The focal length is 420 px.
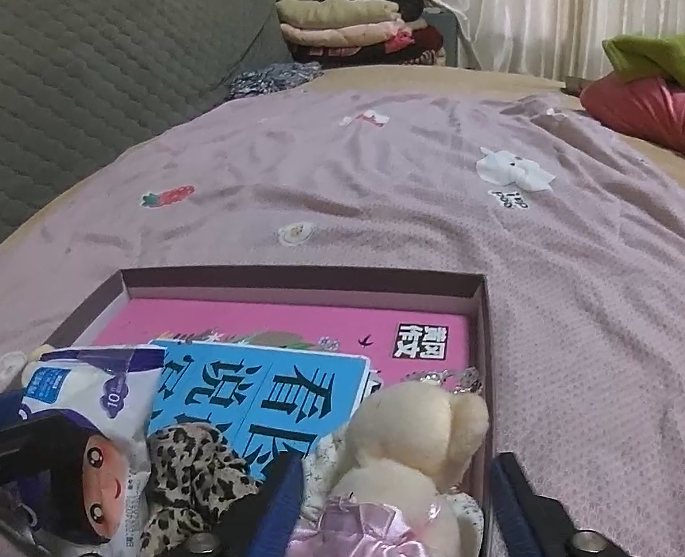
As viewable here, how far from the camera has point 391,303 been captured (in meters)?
0.278

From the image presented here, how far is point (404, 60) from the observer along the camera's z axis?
163.0 cm

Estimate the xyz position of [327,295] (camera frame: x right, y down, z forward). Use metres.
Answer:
(-0.011, 0.011, 0.290)

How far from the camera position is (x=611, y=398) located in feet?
0.618

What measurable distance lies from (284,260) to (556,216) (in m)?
0.254

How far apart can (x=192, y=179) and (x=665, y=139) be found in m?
0.874

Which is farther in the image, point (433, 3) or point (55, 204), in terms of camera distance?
point (433, 3)

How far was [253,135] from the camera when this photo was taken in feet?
2.143

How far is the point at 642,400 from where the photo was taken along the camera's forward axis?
7.19 inches

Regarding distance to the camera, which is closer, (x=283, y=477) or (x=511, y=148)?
(x=283, y=477)

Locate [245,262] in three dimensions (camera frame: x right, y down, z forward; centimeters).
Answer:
(-8.4, -1.5, 35.8)

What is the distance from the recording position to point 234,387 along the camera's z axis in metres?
0.235

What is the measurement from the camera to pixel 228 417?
0.215 m

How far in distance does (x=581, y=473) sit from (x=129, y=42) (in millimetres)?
1167

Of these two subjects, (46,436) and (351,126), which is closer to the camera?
(46,436)

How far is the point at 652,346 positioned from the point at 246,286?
0.949 feet

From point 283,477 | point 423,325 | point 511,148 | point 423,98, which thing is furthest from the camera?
point 423,98

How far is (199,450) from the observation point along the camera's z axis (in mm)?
170

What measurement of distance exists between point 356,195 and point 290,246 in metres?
0.105

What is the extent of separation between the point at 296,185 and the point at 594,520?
1.376 feet

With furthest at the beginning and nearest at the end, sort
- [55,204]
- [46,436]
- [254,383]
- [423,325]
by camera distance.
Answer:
[55,204]
[423,325]
[254,383]
[46,436]

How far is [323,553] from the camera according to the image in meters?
0.095

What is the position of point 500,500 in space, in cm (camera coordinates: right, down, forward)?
(3.9, 5.5, 8.9)
